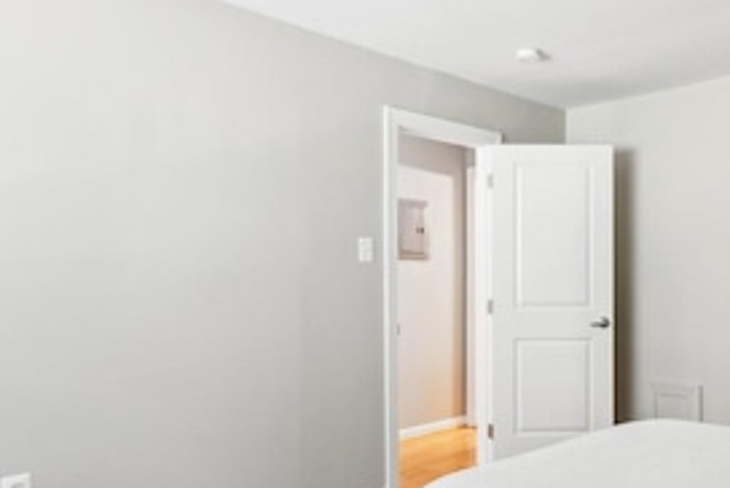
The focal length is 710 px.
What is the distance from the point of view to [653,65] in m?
3.60

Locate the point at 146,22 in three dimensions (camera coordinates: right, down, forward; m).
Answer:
(-0.78, -0.82, 2.90)

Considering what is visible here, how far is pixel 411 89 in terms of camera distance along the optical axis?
3724 millimetres

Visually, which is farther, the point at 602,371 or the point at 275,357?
the point at 602,371

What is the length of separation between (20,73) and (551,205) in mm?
2577

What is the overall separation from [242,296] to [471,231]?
8.78ft

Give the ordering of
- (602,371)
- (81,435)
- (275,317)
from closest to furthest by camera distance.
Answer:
(81,435) → (275,317) → (602,371)

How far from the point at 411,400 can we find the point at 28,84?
10.6ft

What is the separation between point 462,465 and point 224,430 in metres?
1.72

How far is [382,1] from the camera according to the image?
9.75 ft

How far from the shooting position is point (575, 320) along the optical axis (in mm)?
3884

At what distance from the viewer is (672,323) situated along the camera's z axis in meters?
3.90

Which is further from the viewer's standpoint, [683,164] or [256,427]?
[683,164]

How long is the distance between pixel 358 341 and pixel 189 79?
1.35 metres

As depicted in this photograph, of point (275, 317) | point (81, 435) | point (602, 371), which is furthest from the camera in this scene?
point (602, 371)

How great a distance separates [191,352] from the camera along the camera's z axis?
9.58 ft

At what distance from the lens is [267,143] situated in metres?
3.17

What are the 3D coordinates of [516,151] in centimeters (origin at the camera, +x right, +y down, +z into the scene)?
(89, -52, 396)

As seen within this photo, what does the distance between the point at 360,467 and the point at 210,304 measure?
111 cm

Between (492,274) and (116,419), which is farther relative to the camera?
(492,274)

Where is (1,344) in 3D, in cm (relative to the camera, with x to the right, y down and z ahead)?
(-115, 34, 254)

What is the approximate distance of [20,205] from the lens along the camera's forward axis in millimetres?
2604

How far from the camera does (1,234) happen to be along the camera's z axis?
2.56m
